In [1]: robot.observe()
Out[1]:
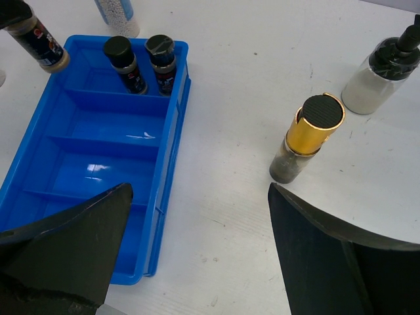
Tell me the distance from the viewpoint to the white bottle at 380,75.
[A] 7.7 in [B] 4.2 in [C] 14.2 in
C
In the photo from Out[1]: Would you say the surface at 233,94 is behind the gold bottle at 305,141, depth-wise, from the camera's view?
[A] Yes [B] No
A
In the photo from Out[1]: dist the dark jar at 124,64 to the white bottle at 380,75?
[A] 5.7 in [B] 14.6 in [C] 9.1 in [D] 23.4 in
B
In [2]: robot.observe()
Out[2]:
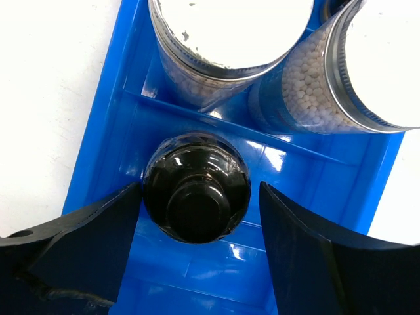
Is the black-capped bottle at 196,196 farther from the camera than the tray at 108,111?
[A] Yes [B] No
B
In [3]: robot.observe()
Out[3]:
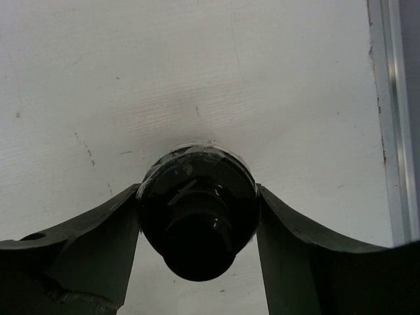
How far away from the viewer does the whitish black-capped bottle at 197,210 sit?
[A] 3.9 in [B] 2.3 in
A
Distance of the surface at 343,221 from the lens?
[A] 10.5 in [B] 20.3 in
A
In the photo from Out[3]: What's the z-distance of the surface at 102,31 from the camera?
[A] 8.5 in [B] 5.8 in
A
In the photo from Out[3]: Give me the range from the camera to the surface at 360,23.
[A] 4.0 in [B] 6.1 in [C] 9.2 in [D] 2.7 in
C
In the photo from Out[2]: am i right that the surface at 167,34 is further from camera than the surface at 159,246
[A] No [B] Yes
A
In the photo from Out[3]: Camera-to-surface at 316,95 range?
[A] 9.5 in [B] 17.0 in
A
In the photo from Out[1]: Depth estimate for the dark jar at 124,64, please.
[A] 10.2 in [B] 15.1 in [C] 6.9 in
B
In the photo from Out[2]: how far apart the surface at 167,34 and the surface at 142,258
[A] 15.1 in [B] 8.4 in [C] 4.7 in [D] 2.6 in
B
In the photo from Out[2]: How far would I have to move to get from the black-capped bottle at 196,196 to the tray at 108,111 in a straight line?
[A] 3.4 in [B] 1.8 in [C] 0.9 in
A
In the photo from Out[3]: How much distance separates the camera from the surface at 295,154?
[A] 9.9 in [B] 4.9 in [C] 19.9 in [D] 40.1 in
A
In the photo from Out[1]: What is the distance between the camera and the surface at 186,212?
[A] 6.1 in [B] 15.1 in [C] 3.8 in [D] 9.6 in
B
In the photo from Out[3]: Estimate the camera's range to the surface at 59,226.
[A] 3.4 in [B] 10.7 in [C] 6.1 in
A
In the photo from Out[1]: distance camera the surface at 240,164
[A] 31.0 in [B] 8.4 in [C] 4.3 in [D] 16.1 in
D
